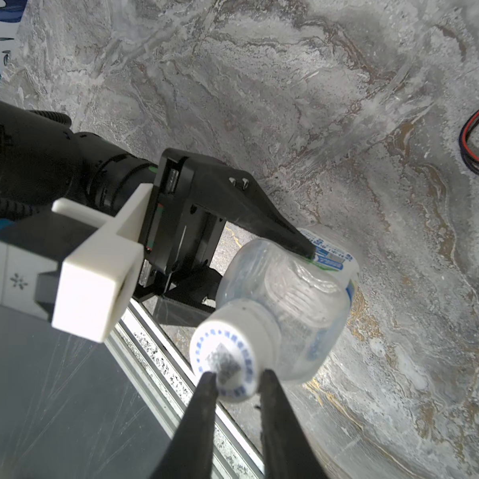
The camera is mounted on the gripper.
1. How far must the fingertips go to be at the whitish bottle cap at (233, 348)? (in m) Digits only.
0.016
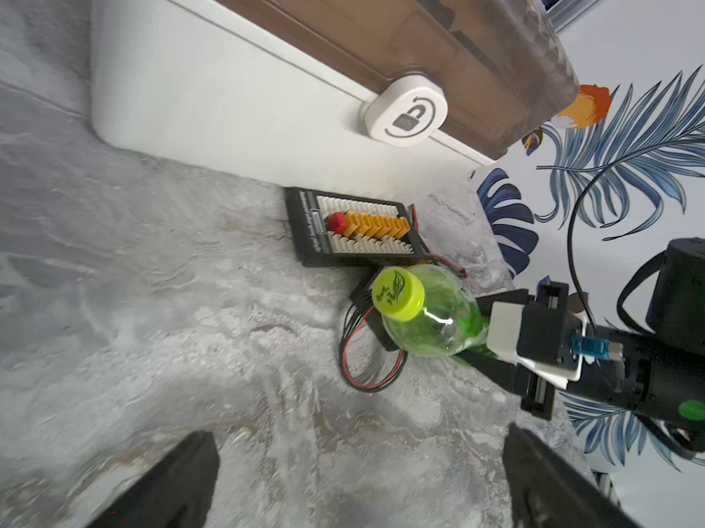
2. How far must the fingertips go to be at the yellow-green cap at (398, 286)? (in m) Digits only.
0.138
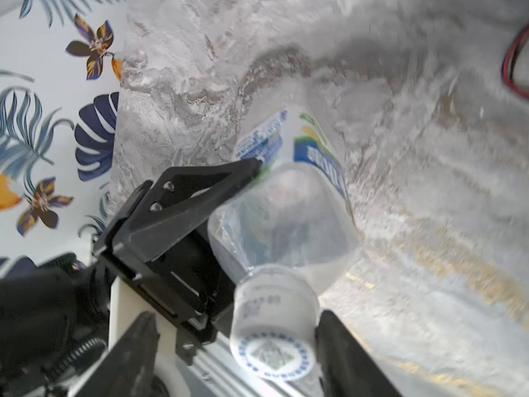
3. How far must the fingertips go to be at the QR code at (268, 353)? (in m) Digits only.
0.013
